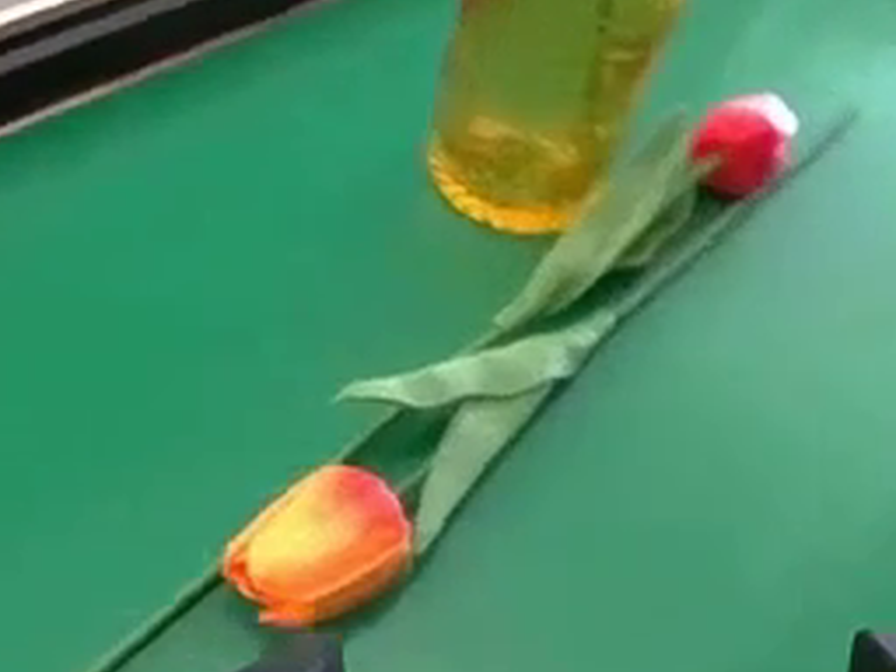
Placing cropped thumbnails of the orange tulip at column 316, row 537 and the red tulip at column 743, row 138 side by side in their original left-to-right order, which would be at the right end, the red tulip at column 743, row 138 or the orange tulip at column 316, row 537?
the red tulip
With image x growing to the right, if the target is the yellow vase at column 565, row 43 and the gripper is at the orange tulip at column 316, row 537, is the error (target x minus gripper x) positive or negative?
positive
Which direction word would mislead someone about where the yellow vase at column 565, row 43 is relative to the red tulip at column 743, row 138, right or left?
right
